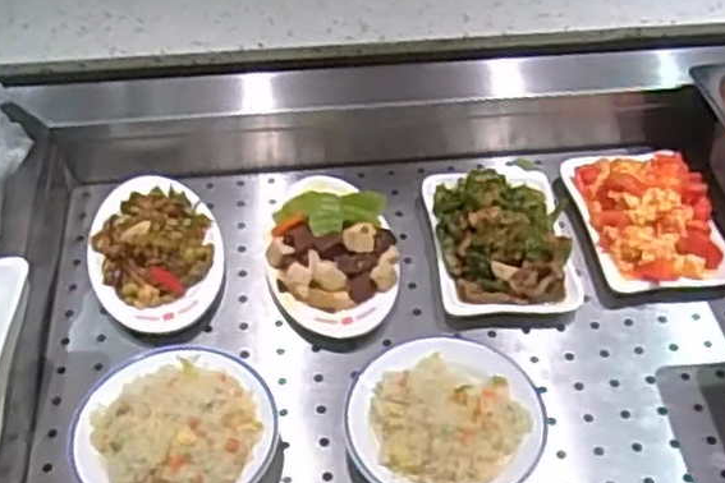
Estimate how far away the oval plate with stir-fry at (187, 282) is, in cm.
80.5
